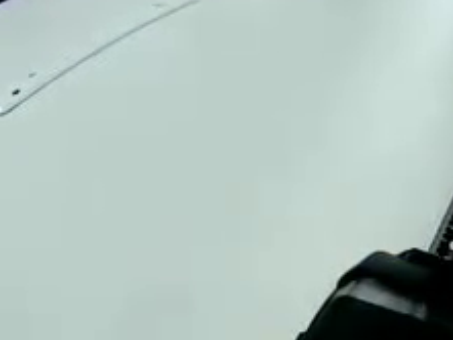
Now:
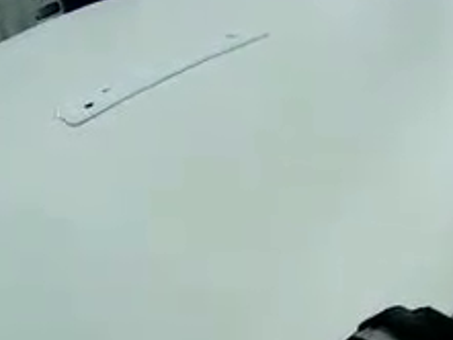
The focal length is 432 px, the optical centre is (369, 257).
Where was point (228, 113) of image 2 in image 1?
[159, 83]
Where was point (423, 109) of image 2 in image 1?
[364, 60]
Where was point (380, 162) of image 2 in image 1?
[324, 117]
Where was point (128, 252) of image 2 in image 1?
[65, 243]
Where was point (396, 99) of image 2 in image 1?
[335, 52]
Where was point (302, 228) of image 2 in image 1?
[248, 193]
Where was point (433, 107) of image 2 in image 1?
[374, 58]
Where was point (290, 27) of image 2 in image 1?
out of view
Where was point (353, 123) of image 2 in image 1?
[292, 80]
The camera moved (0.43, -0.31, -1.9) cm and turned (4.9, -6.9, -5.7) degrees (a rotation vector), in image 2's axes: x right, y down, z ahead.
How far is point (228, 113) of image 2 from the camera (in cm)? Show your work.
Same point in image 1: (159, 83)
Lens distortion: too large to triangulate
Estimated depth ≈ 34.9 cm
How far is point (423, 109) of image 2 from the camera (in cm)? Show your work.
Same point in image 1: (364, 60)
Lens distortion: too large to triangulate
Estimated depth ≈ 39.0 cm
